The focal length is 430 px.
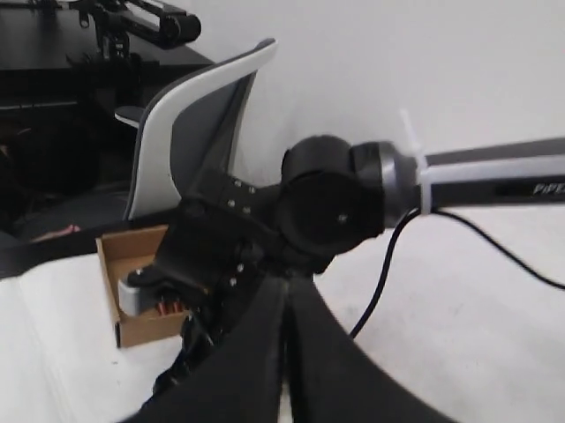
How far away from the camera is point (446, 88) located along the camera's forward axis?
863 mm

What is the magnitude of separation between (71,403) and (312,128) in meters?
0.930

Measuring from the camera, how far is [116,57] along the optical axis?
1.330 meters

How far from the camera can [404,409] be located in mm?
62

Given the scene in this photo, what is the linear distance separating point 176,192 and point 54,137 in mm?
1596

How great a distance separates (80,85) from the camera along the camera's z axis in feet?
4.279

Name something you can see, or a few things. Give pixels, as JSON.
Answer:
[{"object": "box", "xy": [111, 263]}]

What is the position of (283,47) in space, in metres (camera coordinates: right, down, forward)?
(0.002, -0.405, 1.214)

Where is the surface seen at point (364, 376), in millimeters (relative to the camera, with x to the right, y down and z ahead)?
(13, 30, 72)

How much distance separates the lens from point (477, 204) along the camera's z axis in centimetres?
30.4

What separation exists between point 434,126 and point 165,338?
2.237 feet

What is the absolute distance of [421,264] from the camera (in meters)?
0.689

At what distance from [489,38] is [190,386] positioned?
33.30 inches

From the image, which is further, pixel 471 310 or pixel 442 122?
pixel 442 122

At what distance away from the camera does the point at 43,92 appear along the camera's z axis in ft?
4.125

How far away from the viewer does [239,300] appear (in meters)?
0.319

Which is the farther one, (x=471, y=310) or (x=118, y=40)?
(x=118, y=40)

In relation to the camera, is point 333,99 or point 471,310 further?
point 333,99
